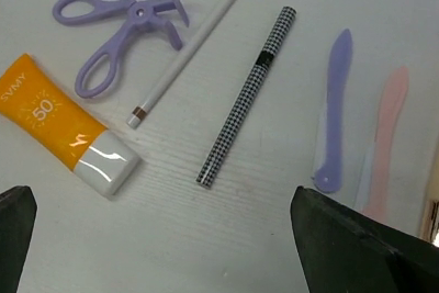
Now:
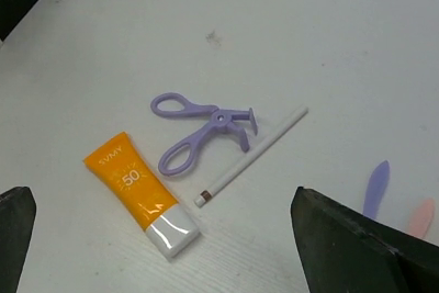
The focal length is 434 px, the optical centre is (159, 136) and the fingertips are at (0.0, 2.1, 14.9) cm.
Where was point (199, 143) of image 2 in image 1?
[119, 49]
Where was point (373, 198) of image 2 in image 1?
[337, 76]
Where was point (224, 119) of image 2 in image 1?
[144, 13]
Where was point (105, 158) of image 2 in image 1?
[8, 92]
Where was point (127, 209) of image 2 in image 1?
[47, 148]
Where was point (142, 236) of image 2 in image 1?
[71, 177]
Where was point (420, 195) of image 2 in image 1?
[390, 64]
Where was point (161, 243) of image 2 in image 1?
[97, 180]
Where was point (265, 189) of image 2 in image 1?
[210, 90]
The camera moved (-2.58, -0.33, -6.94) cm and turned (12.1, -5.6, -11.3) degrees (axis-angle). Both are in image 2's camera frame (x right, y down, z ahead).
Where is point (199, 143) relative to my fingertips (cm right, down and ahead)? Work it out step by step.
Match in image 1: (119, 49)
Lens distortion: small
Corrected for the turn = (119, 49) rotated by (-12.1, 5.6, 11.3) degrees = (170, 140)
Parallax in x = 170 − 199 = -29 px
Pixels from centre = 170 − 159 = 11 px
Depth = (focal length × move right − pixels from centre × move ahead) / parallax = (434 × (-2.58) − 11 × (-6.94)) / (-29) = (-1119.72 − (-76.34)) / (-29) = -1043.38 / (-29) = 36.0 cm
Right of the camera = (x − centre x) × depth / focal length = (199 − 159) × 36.0 / 434 = 3.3 cm
Down from the camera = (y − centre y) × depth / focal length = (143 − 136) × 36.0 / 434 = 0.6 cm
From the fingertips = (right, down, depth) − fingertips = (3.3, 0.6, 36.0) − (0.0, 2.1, 14.9) = (3.3, -1.5, 21.1) cm
Between the fingers? no
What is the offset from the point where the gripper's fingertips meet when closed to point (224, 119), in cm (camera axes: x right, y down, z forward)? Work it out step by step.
Match in image 1: (144, 13)
Lens distortion: small
Corrected for the turn = (144, 13) rotated by (-12.1, 5.6, 11.3) degrees = (201, 111)
Parallax in x = 201 − 224 = -23 px
Pixels from centre = 201 − 159 = 42 px
Depth = (focal length × move right − pixels from centre × move ahead) / parallax = (434 × (-2.58) − 42 × (-6.94)) / (-23) = (-1119.72 − (-291.48)) / (-23) = -828.24 / (-23) = 36.0 cm
Right of the camera = (x − centre x) × depth / focal length = (224 − 159) × 36.0 / 434 = 5.4 cm
Down from the camera = (y − centre y) × depth / focal length = (119 − 136) × 36.0 / 434 = -1.4 cm
From the fingertips = (right, down, depth) − fingertips = (5.4, -1.4, 36.0) − (0.0, 2.1, 14.9) = (5.4, -3.5, 21.1) cm
Between the fingers? no
